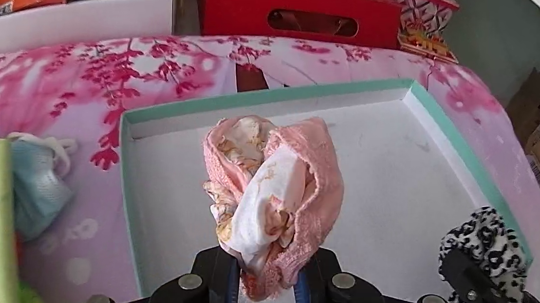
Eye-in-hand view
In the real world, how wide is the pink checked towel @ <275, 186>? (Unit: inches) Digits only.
1.7
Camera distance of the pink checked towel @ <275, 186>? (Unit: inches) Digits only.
3.4
